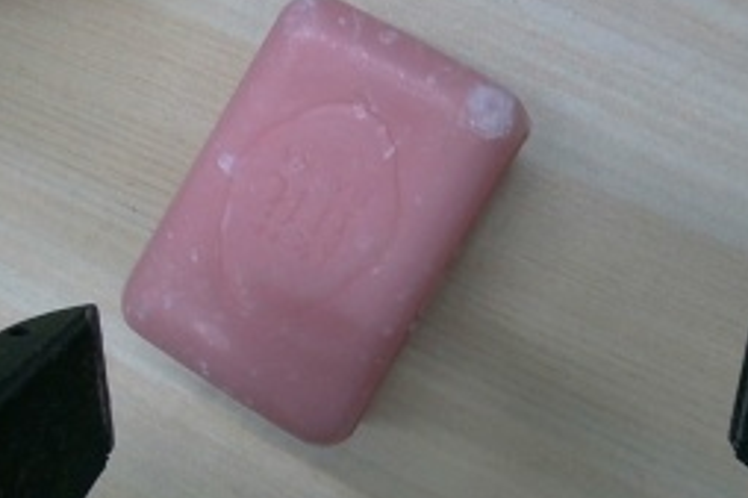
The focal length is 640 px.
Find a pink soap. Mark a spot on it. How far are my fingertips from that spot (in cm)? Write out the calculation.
Where the fingertips would meet: at (411, 322), depth ≈ 11.2 cm
Pink soap: at (369, 137), depth ≈ 12.0 cm
Ahead = object depth − fingertip depth = 12.0 − 11.2 = 0.8 cm
Right of the fingertips ≈ -0.7 cm
Down from the fingertips ≈ -3.4 cm
Total distance = √(ahead² + right² + down²) = √(0.8² + (-0.7)² + (-3.4)²) = 3.6 cm
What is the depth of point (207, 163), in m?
0.125
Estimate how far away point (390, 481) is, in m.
0.147
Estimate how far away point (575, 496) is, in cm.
14.1
